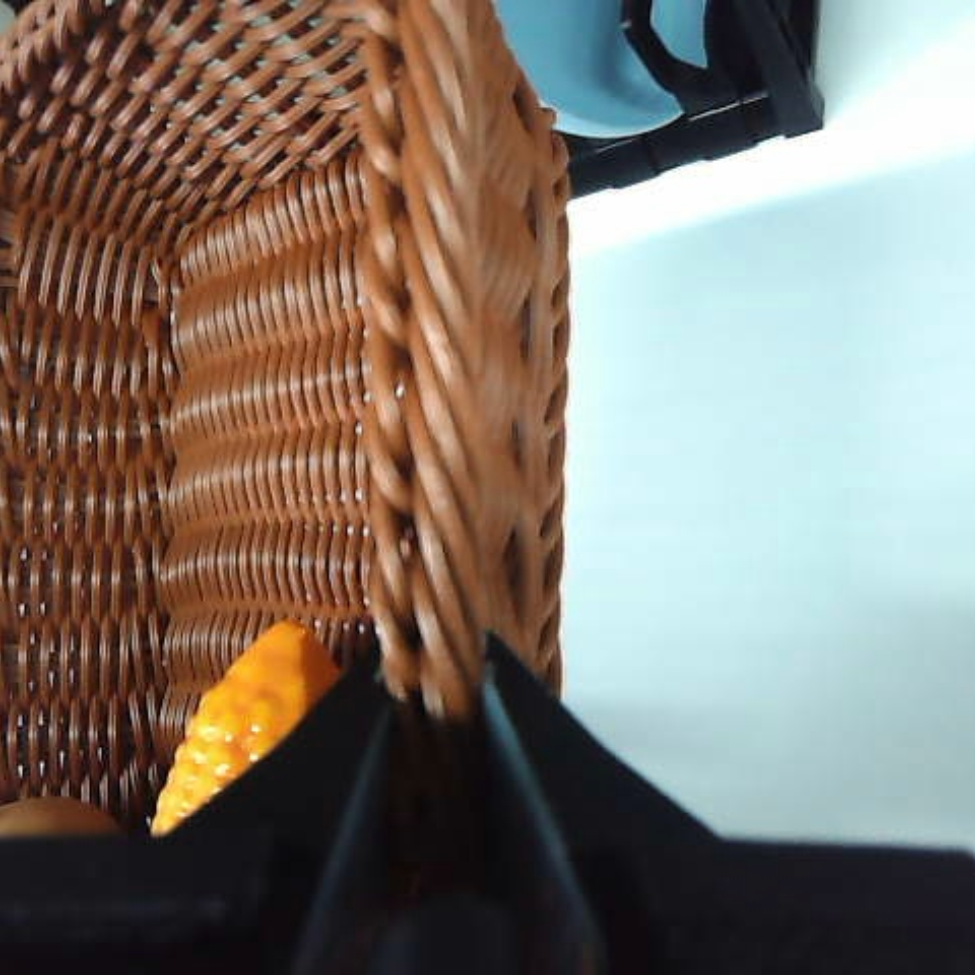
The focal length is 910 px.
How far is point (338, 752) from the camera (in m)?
0.094
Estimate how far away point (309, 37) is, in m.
0.192
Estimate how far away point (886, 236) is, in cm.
35.9
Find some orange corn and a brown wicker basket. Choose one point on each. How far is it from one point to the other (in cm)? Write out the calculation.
Orange corn: at (242, 734), depth ≈ 18.7 cm
Brown wicker basket: at (261, 328), depth ≈ 23.3 cm
Offset across the image ≈ 9.1 cm
Depth offset = 23.3 − 18.7 = 4.6 cm
Straight-line distance = √(offset across the image² + depth offset²) = √(9.1² + 4.6²) = 10.2 cm
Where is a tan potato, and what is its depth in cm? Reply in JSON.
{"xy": [25, 819], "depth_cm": 22.0}
